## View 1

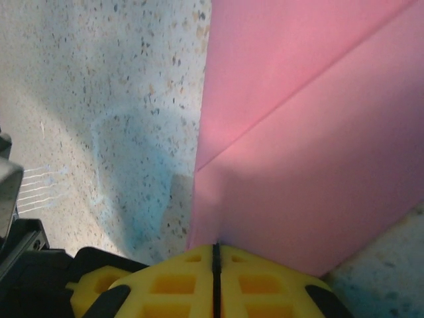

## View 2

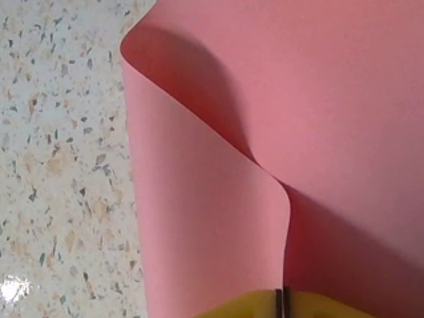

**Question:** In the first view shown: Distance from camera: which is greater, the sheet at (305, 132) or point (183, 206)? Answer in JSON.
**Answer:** {"value": "point (183, 206)"}

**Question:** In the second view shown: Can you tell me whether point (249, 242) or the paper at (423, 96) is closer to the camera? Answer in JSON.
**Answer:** {"value": "paper at (423, 96)"}

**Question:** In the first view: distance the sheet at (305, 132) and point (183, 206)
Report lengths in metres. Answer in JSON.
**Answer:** {"value_m": 0.063}

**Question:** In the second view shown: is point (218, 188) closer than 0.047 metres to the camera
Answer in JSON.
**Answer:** {"value": false}

